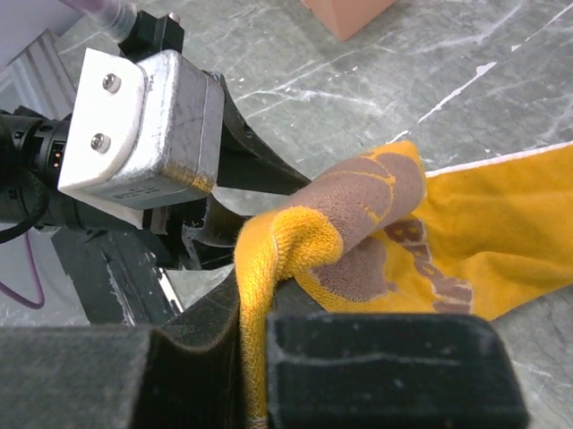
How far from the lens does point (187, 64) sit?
0.115 meters

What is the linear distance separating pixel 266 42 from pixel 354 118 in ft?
0.546

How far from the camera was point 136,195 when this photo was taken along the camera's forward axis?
0.427 feet

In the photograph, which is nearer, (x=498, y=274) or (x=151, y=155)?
(x=151, y=155)

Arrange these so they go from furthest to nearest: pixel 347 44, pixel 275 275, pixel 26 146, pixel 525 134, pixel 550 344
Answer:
pixel 347 44
pixel 525 134
pixel 550 344
pixel 26 146
pixel 275 275

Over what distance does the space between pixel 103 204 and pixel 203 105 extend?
0.053 meters

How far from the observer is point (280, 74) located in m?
0.481

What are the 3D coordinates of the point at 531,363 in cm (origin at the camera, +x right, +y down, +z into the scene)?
(21.0, 12.8, 33.3)

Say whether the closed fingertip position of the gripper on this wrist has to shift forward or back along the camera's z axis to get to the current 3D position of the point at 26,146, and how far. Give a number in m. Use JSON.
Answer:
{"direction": "forward", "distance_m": 0.028}

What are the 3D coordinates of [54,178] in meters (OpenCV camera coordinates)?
(-0.109, -0.017, 0.179)

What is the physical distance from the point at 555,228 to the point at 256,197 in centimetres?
29.1

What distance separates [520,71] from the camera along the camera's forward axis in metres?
0.394

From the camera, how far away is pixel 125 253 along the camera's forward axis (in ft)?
1.590

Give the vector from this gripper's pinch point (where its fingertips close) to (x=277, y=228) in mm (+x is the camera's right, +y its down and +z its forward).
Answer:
(5, -14, -34)

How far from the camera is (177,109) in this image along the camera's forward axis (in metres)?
0.111

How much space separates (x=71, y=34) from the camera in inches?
24.63

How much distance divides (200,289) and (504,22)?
441mm

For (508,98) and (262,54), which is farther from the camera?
(262,54)

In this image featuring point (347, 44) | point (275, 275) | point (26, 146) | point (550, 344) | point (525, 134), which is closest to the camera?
point (275, 275)

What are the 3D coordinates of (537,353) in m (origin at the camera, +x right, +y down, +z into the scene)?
(0.215, 0.119, 0.333)

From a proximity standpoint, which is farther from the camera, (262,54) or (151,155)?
(262,54)

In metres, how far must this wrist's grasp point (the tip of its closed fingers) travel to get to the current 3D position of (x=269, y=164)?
0.093

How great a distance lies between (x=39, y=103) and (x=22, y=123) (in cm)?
51.3

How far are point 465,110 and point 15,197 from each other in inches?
15.59

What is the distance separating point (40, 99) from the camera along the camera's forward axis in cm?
60.4

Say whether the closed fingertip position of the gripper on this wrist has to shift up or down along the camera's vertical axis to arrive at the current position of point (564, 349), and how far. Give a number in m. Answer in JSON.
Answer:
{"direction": "down", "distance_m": 0.097}

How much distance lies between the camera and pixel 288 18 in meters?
0.498
